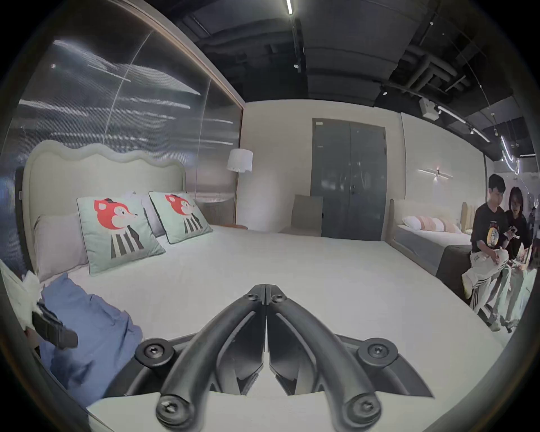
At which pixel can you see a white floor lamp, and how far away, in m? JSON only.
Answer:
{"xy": [240, 161], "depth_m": 2.108}

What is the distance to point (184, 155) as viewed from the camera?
5.053ft

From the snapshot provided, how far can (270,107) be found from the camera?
2.674 meters

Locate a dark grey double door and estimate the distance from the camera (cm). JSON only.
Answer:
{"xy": [350, 179], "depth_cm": 254.3}

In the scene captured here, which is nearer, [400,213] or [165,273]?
[165,273]

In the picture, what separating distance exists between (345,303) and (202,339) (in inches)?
19.87

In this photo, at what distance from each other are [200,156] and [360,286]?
2.076m

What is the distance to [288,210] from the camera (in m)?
2.846

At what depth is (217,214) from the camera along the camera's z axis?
234.5 centimetres

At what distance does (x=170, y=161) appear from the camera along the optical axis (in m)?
1.312

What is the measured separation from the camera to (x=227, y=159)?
8.285 ft

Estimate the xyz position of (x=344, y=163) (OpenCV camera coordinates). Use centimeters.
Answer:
(131.3, -93.4, 252.8)

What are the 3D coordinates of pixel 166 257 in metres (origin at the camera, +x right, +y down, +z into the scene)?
(-0.504, 0.198, 0.660)

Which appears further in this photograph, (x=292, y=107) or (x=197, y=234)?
(x=292, y=107)

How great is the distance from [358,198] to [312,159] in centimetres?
106.4

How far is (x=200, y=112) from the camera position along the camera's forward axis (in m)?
1.641

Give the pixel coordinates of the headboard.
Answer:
(96,164)

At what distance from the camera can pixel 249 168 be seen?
88.03 inches

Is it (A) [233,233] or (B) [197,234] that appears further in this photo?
(A) [233,233]

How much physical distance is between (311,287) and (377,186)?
2.741m
